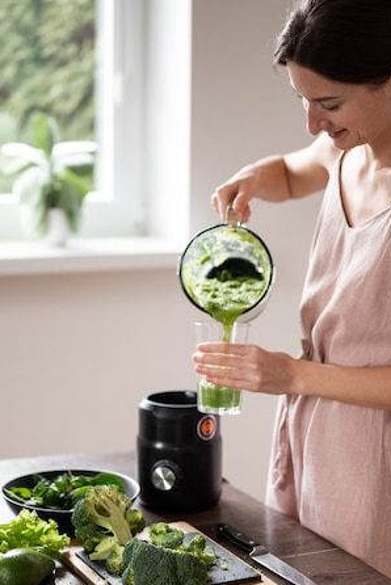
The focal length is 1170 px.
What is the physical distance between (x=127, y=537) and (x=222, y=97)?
178 centimetres

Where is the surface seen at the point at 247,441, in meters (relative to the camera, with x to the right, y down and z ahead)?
(0.15, 0.44, 3.47)

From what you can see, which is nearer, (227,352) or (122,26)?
(227,352)

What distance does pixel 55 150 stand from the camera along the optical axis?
335 cm

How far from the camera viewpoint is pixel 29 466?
7.15ft

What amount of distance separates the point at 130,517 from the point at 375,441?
0.50 meters

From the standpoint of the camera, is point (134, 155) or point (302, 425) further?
point (134, 155)

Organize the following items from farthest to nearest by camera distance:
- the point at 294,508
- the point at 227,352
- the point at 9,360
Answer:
the point at 9,360 → the point at 294,508 → the point at 227,352

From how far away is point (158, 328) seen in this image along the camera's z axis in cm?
333

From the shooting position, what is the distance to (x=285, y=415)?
224cm

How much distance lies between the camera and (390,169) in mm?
2049

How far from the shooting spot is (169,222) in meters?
3.44

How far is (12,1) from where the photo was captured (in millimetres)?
3353

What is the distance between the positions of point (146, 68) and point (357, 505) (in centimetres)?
184

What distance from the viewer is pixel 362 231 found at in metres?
2.05

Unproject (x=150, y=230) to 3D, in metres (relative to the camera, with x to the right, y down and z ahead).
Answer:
(-0.14, -0.19, 3.55)

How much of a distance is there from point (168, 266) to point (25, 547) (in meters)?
1.66

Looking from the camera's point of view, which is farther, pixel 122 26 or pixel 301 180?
pixel 122 26

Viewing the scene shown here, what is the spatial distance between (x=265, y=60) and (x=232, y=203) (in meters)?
1.08

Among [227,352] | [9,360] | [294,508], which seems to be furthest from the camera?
[9,360]

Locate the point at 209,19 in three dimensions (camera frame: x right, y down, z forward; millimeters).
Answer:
(38, -749, 3224)

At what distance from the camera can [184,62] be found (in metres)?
3.26

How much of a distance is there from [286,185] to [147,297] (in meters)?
0.88
